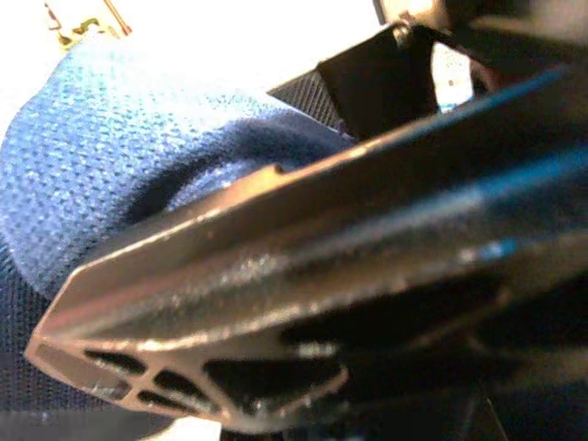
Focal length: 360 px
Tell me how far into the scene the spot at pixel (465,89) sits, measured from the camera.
Roughly 30 cm.
